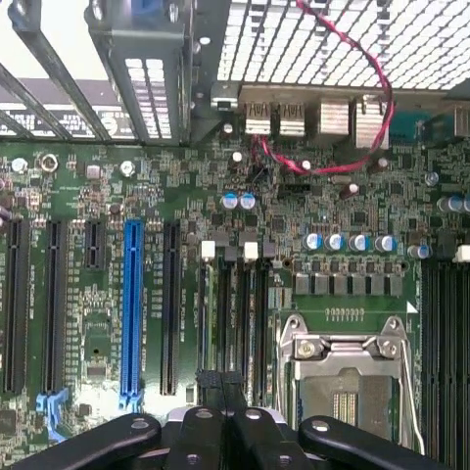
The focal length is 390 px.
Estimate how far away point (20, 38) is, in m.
0.109
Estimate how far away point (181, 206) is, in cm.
21.3
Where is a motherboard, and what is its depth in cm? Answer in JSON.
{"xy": [135, 269], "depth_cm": 20.3}
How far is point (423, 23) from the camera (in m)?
0.131
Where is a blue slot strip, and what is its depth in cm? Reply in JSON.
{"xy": [130, 394], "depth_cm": 19.8}
